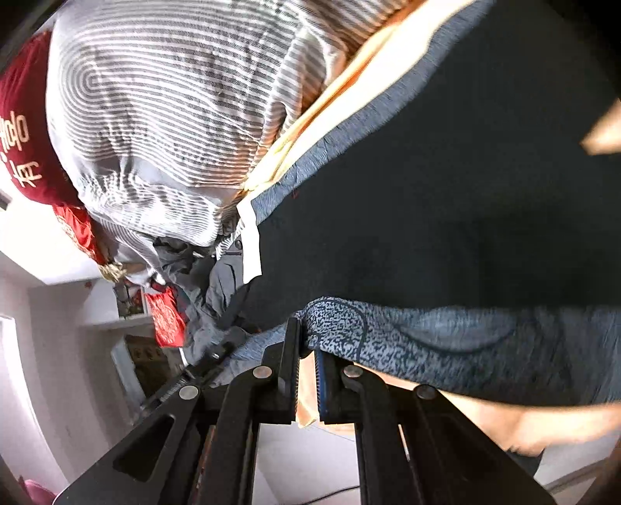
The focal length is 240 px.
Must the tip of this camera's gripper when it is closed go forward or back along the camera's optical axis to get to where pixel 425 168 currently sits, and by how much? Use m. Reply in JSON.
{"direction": "forward", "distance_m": 0.055}

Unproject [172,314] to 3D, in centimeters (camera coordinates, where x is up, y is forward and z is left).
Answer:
(-27.4, 112.5, 73.3)

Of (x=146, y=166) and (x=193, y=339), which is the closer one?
(x=146, y=166)

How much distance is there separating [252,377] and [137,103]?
1.371ft

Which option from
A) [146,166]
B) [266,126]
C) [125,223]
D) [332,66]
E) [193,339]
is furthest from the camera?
[193,339]

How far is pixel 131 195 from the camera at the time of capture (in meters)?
0.441

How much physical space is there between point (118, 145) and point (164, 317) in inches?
42.90

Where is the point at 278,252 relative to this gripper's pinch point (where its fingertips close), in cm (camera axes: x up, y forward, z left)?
(5.3, 26.0, 5.1)

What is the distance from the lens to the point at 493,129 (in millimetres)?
123

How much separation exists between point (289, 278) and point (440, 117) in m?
0.291

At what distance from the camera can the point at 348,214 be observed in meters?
0.262

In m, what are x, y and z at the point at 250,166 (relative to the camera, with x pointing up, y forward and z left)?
(0.166, 0.382, 0.100)

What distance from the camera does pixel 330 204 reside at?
0.938 ft

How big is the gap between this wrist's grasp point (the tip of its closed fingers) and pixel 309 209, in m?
0.218

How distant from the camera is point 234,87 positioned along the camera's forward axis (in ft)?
0.768

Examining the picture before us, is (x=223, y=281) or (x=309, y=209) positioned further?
(x=223, y=281)

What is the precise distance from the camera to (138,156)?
0.351 meters

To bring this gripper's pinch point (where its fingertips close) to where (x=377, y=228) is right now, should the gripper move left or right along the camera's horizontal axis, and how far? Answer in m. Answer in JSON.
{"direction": "right", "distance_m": 0.067}

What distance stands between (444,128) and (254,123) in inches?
9.68

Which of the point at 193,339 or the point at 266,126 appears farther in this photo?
the point at 193,339

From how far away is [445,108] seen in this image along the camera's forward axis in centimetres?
15.4

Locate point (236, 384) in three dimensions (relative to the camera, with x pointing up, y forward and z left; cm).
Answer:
(-4.0, 6.9, 2.4)

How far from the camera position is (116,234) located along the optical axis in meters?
0.653

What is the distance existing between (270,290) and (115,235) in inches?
27.57

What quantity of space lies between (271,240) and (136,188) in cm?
35.8

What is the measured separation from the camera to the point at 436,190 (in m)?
0.177

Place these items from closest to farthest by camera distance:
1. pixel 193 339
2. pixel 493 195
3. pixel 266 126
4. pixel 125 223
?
pixel 493 195
pixel 266 126
pixel 125 223
pixel 193 339
